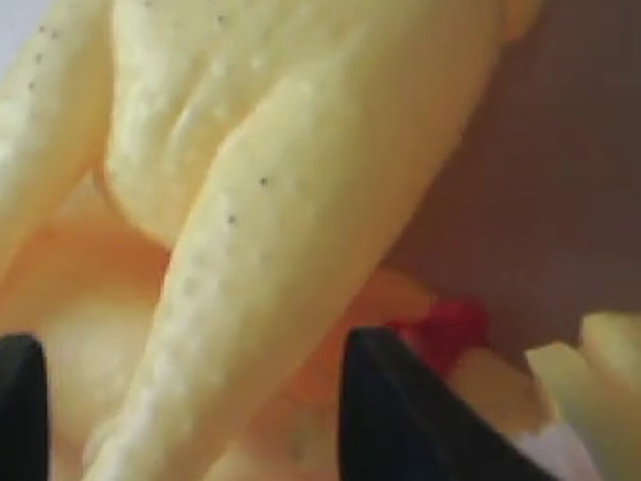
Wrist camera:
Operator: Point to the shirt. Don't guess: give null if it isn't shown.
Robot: null
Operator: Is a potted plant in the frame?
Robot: No
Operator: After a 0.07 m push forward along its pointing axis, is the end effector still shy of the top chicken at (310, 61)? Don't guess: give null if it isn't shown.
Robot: No
